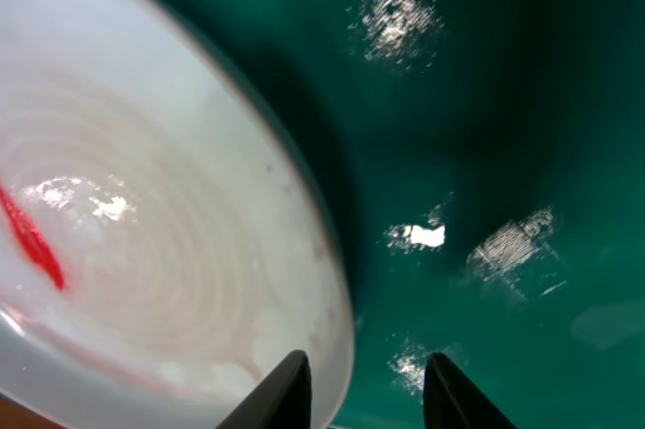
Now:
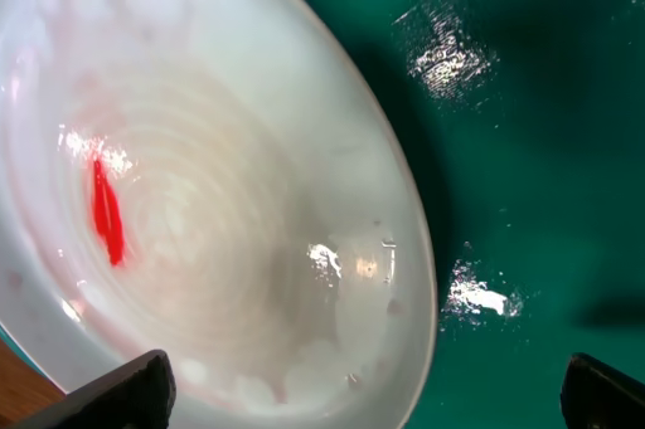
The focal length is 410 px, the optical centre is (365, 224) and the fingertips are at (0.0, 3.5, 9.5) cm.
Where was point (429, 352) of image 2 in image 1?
[347, 297]
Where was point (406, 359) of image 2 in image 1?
[343, 304]
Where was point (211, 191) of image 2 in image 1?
[114, 192]
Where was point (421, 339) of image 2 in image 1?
[341, 282]
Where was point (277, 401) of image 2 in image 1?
[256, 379]
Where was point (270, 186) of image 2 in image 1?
[168, 173]
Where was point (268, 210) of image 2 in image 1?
[173, 195]
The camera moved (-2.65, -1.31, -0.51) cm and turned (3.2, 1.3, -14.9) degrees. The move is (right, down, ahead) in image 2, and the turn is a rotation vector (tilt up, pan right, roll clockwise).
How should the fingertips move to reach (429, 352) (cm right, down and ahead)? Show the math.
In image 1: (347, 297)
Lens distortion: small
Without the rotation = (347, 297) rotated by (-3.2, -1.3, 14.9) degrees = (316, 312)
Disparity in x = 316 - 429 = -113 px
Pixels from centre = 316 - 365 = -49 px
Depth = (focal length * move right - pixels from centre * move ahead) / disparity = (410 * (-2.65) - (-49) * (-0.51)) / (-113) = (-1086.5 - 24.99) / (-113) = -1111.49 / (-113) = 9.8 cm
Right of the camera = (x - centre x) * depth / focal length = (429 - 365) * 9.8 / 410 = 1.5 cm
Down from the camera = (y - centre y) * depth / focal length = (352 - 224) * 9.8 / 410 = 3.1 cm
Offset = (right, down, depth) - fingertips = (1.5, 3.1, 9.8) - (0.0, 3.5, 9.5) = (1.5, -0.4, 0.3) cm
If I closed now, would that point be between the fingertips? maybe
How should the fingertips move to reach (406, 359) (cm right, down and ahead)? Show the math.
In image 1: (343, 304)
Lens distortion: small
Without the rotation = (343, 304) rotated by (-3.2, -1.3, 14.9) degrees = (310, 318)
Disparity in x = 310 - 406 = -96 px
Pixels from centre = 310 - 365 = -55 px
Depth = (focal length * move right - pixels from centre * move ahead) / disparity = (410 * (-2.65) - (-55) * (-0.51)) / (-96) = (-1086.5 - 28.05) / (-96) = -1114.55 / (-96) = 11.6 cm
Right of the camera = (x - centre x) * depth / focal length = (406 - 365) * 11.6 / 410 = 1.2 cm
Down from the camera = (y - centre y) * depth / focal length = (359 - 224) * 11.6 / 410 = 3.8 cm
Offset = (right, down, depth) - fingertips = (1.2, 3.8, 11.6) - (0.0, 3.5, 9.5) = (1.2, 0.3, 2.1) cm
If I closed now, would that point be between the fingertips? no
